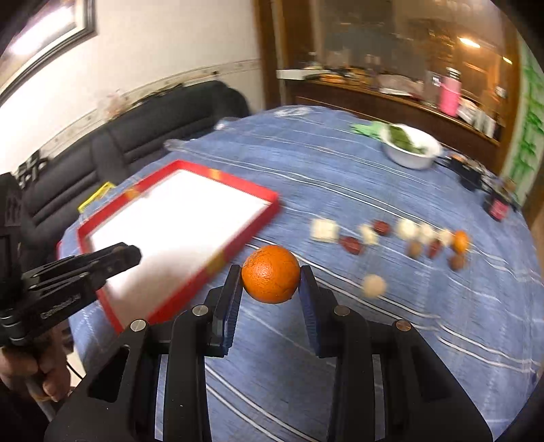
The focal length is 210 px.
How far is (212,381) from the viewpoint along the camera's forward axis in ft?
0.453

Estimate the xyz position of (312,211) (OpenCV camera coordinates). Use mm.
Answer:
(61, -14, 285)

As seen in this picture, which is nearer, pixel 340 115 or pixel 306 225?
pixel 306 225

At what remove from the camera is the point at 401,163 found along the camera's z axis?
36.0 cm

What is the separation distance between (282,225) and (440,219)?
253 millimetres

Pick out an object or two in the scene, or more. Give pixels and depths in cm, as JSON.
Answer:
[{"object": "blue striped cloth", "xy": [340, 163], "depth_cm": 37.4}, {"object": "tray", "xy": [237, 181], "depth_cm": 31.9}, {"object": "orange", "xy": [271, 273], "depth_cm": 10.3}, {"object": "wooden sideboard", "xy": [390, 101], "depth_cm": 61.0}]

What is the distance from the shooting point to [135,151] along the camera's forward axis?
38.71 inches

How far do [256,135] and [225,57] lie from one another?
4.085 ft

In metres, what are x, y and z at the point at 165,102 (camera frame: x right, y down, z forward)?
(-0.635, -0.736, 1.018)

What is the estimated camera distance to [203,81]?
1.193 meters

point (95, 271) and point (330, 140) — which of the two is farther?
point (330, 140)

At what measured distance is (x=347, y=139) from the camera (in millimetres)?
465

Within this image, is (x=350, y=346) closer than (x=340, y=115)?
Yes

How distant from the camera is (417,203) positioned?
10.90 inches

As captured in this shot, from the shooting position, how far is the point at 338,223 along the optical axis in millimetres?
265

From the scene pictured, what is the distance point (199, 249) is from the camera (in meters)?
0.249

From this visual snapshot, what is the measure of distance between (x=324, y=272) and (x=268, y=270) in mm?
131
